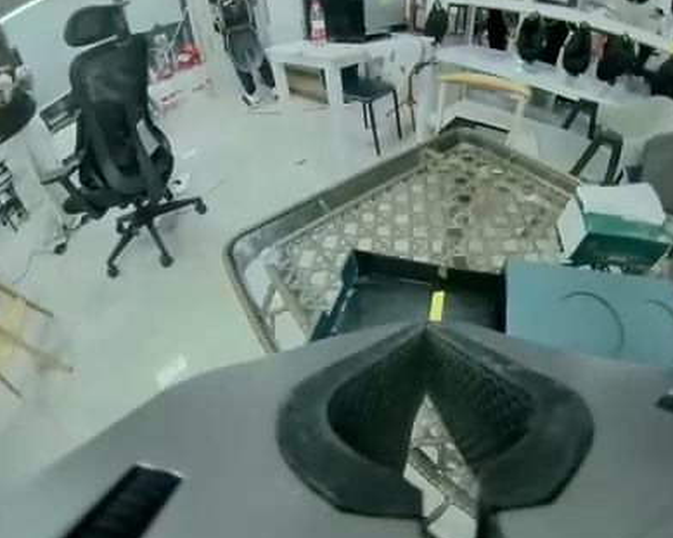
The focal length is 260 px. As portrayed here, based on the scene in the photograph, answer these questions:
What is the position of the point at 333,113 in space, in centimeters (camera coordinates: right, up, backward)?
(-5.0, 71.7, -110.0)

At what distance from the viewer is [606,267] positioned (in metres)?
0.266

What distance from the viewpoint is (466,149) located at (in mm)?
509

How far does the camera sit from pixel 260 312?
363 millimetres

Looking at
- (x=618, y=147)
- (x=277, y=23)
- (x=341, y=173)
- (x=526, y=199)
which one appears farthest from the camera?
(x=277, y=23)

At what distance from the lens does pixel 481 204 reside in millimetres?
407

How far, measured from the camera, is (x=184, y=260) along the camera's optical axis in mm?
1398

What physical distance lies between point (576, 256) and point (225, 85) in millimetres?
4224

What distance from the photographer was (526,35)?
2.265ft

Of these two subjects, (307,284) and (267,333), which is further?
(307,284)

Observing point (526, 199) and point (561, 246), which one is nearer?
point (561, 246)

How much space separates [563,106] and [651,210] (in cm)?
206.6

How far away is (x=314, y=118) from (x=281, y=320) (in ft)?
7.674

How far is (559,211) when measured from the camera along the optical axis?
0.358m

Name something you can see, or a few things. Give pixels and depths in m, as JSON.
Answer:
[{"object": "lattice table", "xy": [448, 198], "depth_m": 0.431}, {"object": "open black box", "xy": [378, 298], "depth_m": 0.333}, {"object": "small green-and-white carton", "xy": [621, 224], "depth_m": 0.215}]

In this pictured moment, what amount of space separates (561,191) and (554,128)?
956mm

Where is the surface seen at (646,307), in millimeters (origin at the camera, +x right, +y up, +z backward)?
(331, -73, -169)

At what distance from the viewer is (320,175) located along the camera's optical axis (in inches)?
64.66
